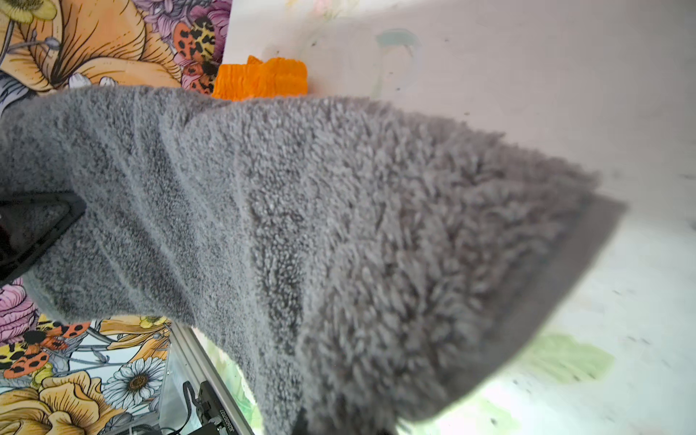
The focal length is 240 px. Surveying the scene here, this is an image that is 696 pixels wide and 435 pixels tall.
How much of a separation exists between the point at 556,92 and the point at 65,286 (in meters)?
0.425

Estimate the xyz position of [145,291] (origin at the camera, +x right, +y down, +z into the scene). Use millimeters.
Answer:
(-185, 54, 230)

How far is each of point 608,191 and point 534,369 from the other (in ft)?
0.376

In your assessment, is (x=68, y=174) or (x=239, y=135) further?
(x=68, y=174)

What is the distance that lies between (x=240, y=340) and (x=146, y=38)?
531mm

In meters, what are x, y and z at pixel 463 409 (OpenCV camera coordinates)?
(0.095, 0.131, 0.190)

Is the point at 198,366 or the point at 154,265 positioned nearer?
the point at 154,265

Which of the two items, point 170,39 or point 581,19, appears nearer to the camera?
point 581,19

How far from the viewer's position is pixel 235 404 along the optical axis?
1.376 ft

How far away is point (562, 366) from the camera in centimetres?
15.5

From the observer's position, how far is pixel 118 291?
0.237 meters

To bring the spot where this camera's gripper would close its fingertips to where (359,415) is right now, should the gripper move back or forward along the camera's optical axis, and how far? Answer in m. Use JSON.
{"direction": "back", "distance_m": 0.031}

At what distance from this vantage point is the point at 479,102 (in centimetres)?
19.1

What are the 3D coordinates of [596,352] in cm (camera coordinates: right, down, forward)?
(15.3, 6.9, 14.6)

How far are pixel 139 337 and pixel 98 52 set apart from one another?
1.765 ft

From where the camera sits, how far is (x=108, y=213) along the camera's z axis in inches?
8.60

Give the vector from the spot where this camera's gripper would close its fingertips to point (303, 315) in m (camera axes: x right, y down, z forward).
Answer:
(-0.014, -0.018, 0.004)

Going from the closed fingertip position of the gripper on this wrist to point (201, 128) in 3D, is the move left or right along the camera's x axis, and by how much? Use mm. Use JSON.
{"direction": "left", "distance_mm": 77}

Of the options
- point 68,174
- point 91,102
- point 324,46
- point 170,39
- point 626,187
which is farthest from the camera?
point 170,39

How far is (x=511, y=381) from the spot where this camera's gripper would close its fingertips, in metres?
0.151

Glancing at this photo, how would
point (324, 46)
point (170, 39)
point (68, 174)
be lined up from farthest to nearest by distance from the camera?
1. point (170, 39)
2. point (324, 46)
3. point (68, 174)

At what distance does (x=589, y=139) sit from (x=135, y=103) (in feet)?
1.005

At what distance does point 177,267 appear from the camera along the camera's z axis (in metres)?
0.215

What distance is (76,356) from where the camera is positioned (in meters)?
0.494

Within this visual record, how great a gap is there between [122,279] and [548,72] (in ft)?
1.249

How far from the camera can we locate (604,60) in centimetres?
14.9

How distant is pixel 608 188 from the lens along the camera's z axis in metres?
0.146
